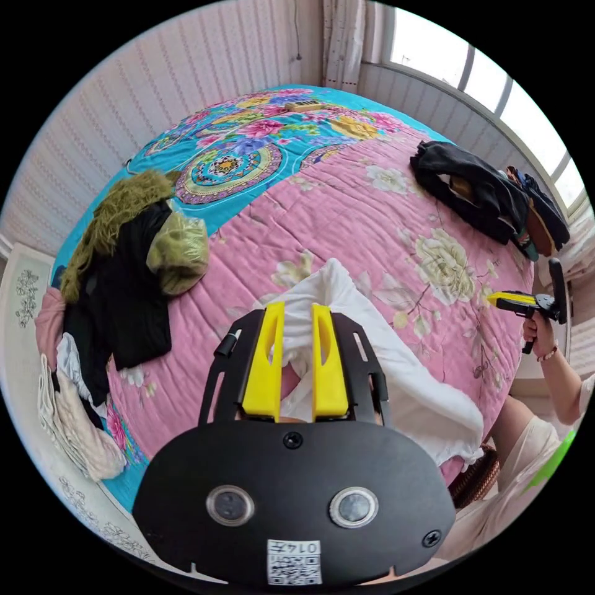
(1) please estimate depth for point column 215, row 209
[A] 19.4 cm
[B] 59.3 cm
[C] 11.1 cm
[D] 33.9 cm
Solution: D
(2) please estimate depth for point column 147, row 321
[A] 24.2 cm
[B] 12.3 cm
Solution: A
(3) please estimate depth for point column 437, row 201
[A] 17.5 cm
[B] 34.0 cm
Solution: B
